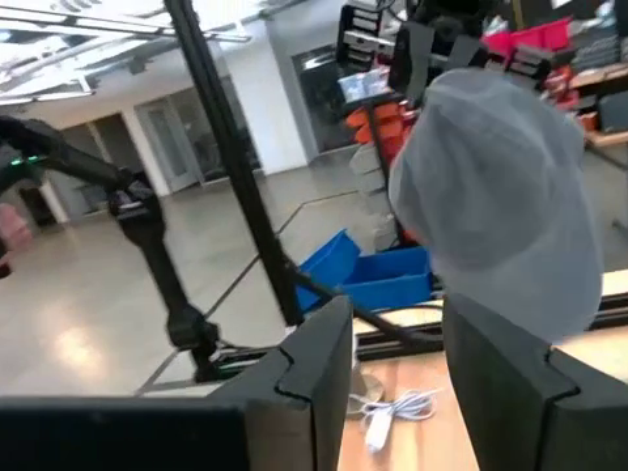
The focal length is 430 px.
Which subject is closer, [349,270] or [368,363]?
[368,363]

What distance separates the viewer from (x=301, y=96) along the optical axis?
605.1 cm

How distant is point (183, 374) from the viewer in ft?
8.94

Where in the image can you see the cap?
[497,196]

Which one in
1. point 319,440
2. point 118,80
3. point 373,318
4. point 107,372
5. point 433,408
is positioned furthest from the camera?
point 118,80

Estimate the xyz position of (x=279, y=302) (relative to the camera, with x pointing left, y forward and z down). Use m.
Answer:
(0.066, 0.842, 0.133)

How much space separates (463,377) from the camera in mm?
87

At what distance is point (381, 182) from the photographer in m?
2.95

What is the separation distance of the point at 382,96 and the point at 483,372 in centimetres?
282.9

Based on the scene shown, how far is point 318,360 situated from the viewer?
69 millimetres

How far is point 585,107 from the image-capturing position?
84.32 inches

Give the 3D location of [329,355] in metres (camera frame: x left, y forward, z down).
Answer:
(-0.003, 0.070, 0.020)

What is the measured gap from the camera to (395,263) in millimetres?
2789

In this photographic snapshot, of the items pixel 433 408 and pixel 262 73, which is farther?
pixel 262 73

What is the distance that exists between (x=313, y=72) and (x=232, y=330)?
4.12 metres

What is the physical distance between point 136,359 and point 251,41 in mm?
4479

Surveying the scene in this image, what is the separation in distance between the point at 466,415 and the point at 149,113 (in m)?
6.72

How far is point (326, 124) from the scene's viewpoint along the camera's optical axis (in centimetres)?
617.7
